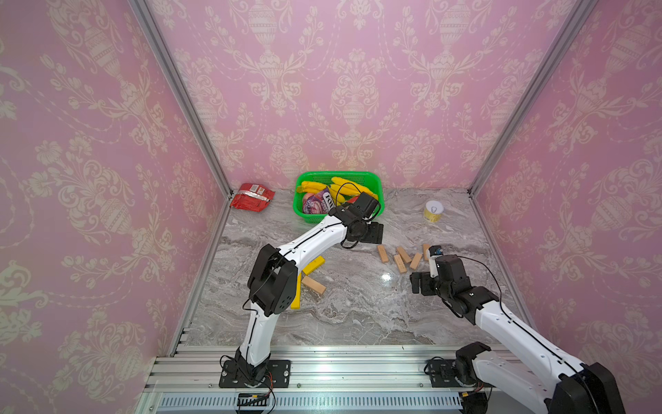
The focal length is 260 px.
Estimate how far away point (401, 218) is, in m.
1.130
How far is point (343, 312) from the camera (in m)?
0.870
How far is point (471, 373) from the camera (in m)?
0.650
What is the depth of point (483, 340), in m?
0.816
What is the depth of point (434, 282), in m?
0.745
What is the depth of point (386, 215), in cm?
114.3
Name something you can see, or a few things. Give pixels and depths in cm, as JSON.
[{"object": "wooden block right two", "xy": [405, 256], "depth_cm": 99.5}]
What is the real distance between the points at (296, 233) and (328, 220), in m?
0.479
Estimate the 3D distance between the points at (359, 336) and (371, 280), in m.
0.202
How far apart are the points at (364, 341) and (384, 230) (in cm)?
44.5
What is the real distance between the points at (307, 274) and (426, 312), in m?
0.435
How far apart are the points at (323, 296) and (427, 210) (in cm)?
56.2
